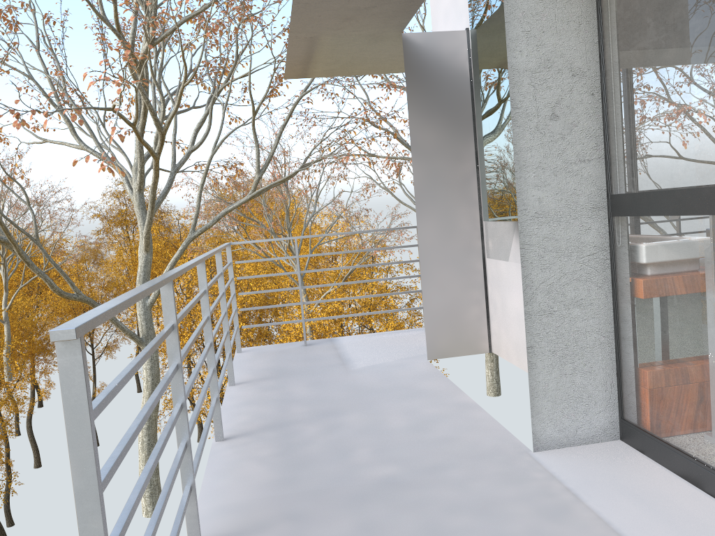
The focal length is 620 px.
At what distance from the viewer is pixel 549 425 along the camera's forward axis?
269 cm

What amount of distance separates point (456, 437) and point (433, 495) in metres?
0.60

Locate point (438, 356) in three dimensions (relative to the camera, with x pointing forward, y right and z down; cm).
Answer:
(448, 58, 69)

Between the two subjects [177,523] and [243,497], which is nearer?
[177,523]

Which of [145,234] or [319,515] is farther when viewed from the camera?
[145,234]

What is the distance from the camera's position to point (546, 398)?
2676 millimetres

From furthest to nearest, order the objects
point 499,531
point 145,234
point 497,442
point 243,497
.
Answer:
point 145,234 → point 497,442 → point 243,497 → point 499,531

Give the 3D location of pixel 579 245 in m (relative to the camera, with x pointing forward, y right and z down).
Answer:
(2.65, 0.95, -0.07)

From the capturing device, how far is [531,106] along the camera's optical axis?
258 centimetres

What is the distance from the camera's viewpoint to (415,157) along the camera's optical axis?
436 cm

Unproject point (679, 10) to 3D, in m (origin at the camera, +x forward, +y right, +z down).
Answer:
(3.66, 1.90, -1.49)

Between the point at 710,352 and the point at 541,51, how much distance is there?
1.35 metres

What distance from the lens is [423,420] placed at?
3.21m

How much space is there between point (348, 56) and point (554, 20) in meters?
2.48

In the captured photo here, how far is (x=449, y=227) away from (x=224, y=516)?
267cm

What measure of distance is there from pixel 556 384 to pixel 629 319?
0.44 metres

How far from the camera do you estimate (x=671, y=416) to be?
222 centimetres

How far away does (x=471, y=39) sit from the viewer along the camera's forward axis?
3713 mm

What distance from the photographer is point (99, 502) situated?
107cm

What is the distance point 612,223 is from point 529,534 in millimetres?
1330

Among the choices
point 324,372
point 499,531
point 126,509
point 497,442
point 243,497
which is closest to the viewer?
point 126,509

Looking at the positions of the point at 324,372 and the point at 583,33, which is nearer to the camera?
the point at 583,33

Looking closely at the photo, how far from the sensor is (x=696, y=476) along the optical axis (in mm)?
2246
